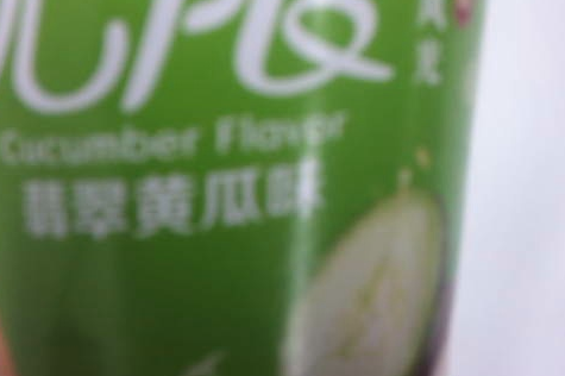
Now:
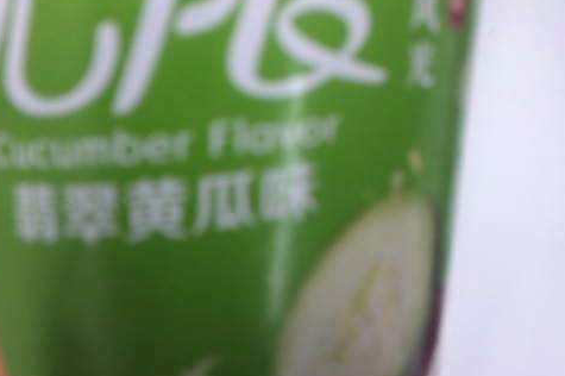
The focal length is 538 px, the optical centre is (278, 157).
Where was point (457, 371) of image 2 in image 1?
out of view
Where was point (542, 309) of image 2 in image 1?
out of view
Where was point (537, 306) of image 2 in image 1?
out of view
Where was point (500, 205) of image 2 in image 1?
out of view
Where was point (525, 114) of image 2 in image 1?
out of view
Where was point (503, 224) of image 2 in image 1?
out of view
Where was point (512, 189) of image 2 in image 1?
out of view
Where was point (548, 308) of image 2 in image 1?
out of view
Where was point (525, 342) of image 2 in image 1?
out of view
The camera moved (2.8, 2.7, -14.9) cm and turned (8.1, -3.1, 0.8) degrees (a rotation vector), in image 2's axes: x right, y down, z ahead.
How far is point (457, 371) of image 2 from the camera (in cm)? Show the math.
In image 1: out of view, so can't triangulate
Depth: about 29.1 cm
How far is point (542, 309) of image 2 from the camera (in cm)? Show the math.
In image 1: out of view, so can't triangulate
Depth: about 28.0 cm
